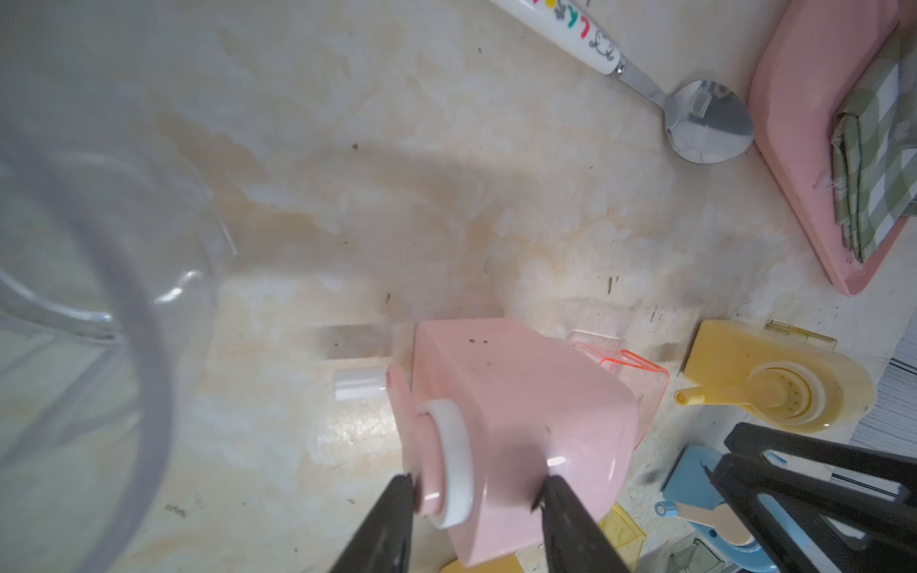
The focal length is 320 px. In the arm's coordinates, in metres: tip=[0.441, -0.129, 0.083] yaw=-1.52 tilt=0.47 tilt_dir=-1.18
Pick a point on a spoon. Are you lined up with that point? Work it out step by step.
Spoon: pixel (708, 118)
Going straight down, the gripper lands at: (464, 477)
Offset right in the image ≈ 0.166 m
Offset up in the image ≈ 0.108 m
Image right, in the arm's axes = (cos(yaw), sin(yaw)) = (cos(-1.52), sin(-1.52)) = (0.051, -0.999)
Image up, in the arm's axes = (-sin(yaw), cos(yaw)) = (0.999, 0.051)
Move = offset right × image right + offset up × image up = 0.166 × (0.051, -0.999) + 0.108 × (0.999, 0.051) = (0.116, -0.160) m
New position = tip + move = (0.441, -0.129) + (0.116, -0.160) = (0.557, -0.289) m
Distance to move = √(0.116² + (-0.160)²) = 0.198 m
Lined up (within 0.02 m)? 0.198 ≥ 0.02, so no
